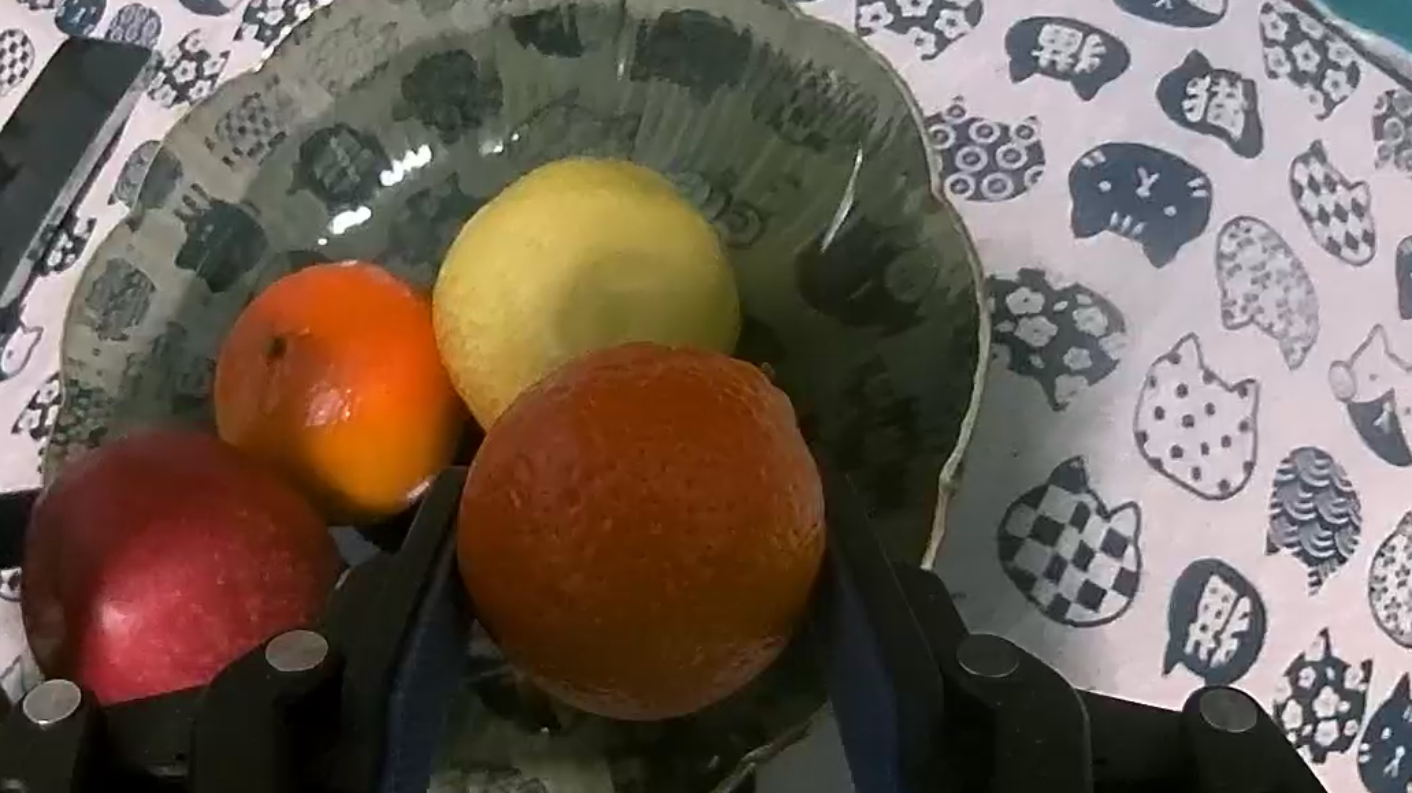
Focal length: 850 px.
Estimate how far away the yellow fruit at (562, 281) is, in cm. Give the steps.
Actual size: about 6.4 cm
Endpoints: (434, 323), (714, 233)
Size in pixels = sqrt((714 - 434)^2 + (323 - 233)^2) = 294 px
Distance from the camera = focal length * actual size / size in pixels = 850 * 6.4 / 294 = 18.5 cm
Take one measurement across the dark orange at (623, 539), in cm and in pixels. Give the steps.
Actual size: about 4.4 cm
Endpoints: (472, 603), (813, 461)
Size in pixels = sqrt((813 - 472)^2 + (603 - 461)^2) = 369 px
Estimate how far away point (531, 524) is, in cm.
8.9
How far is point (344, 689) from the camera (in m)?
0.07
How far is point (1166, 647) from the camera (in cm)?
15.5
